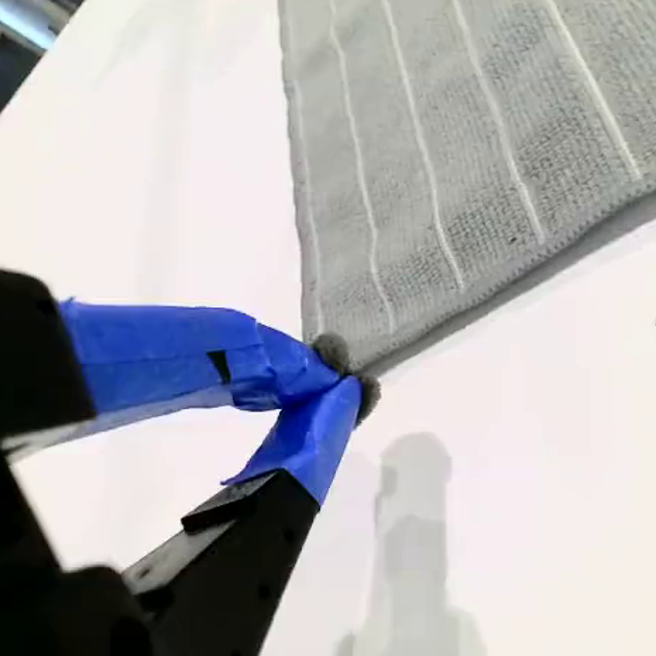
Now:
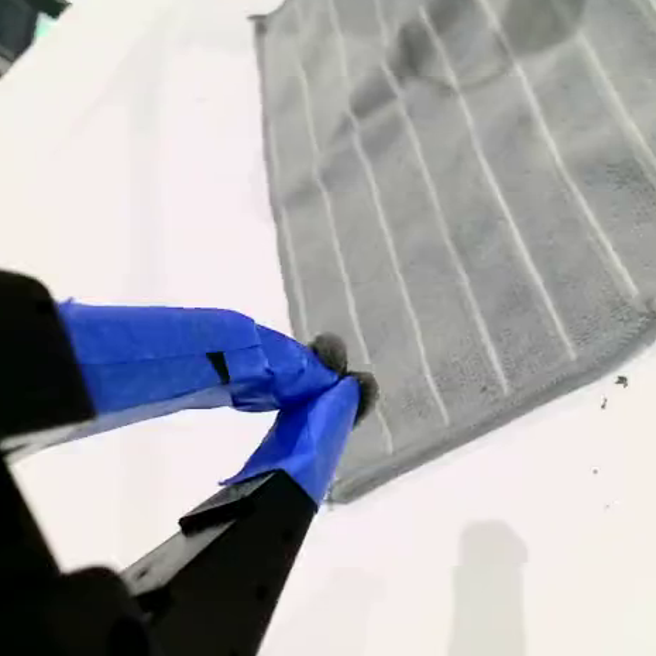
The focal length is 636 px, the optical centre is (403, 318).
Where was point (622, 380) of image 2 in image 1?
out of view
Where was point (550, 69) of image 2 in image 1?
out of view
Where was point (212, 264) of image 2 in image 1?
[218, 155]
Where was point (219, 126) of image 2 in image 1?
[240, 9]
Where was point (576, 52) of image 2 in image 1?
out of view
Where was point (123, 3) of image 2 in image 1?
out of view
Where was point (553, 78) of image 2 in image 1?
out of view
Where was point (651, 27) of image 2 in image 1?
out of view
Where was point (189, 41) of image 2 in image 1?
out of view
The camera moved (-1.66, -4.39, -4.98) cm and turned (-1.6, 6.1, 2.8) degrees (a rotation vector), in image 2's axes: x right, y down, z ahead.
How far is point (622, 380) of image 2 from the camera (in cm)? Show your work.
Match in image 1: out of view, so can't triangulate
Depth by eye ~ 17.0 cm
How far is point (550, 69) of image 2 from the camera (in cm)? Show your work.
Match in image 1: out of view, so can't triangulate
Depth by eye ~ 20.3 cm
